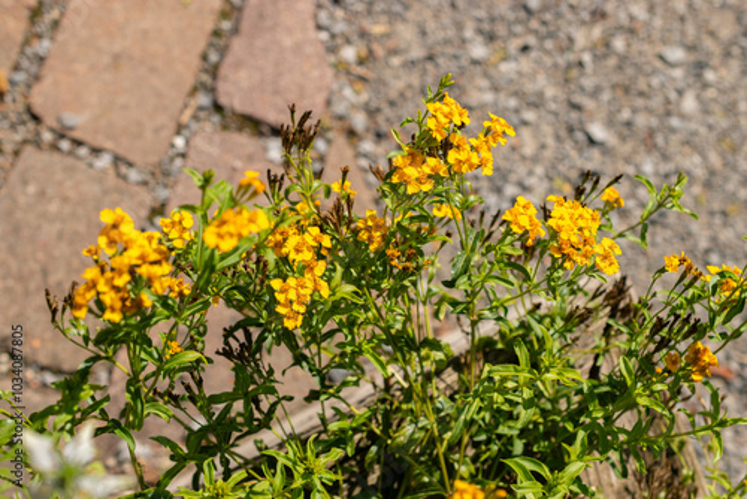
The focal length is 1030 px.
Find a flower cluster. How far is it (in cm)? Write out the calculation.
Pixel: (457, 148)
Endpoints: (392, 180), (502, 118)
Size in the image = sqrt((502 - 392)**2 + (180 - 118)**2) = 126 px
Physical size ~ 7.6 cm
Distance from the camera = focal length * physical size / size in the image = 1030 * 7.6 / 126 = 62.1 cm
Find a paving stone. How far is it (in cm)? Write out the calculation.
Pixel: (221, 163)
Endpoints: (172, 190), (263, 147)
Size in the image = sqrt((263 - 172)**2 + (190 - 147)**2) = 101 px
Physical size ~ 11.0 cm
Distance from the camera = focal length * physical size / size in the image = 1030 * 11.0 / 101 = 112.2 cm
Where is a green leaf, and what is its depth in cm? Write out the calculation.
Pixel: (528, 468)
Endpoints: (502, 460), (552, 474)
Size in the image = sqrt((552 - 502)**2 + (474 - 460)**2) = 52 px
Physical size ~ 3.2 cm
Distance from the camera = focal length * physical size / size in the image = 1030 * 3.2 / 52 = 63.4 cm
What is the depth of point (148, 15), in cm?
119.3
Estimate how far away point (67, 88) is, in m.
1.12
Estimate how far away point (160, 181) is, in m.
1.10
